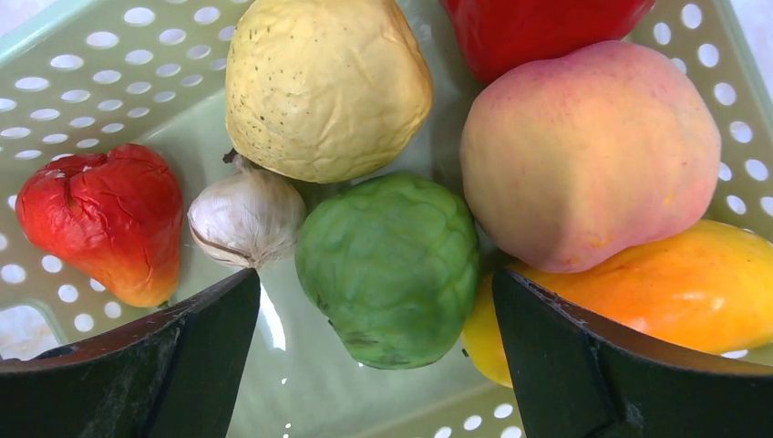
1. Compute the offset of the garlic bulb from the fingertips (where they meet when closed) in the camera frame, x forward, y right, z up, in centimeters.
(0.5, -5.0, 2.5)
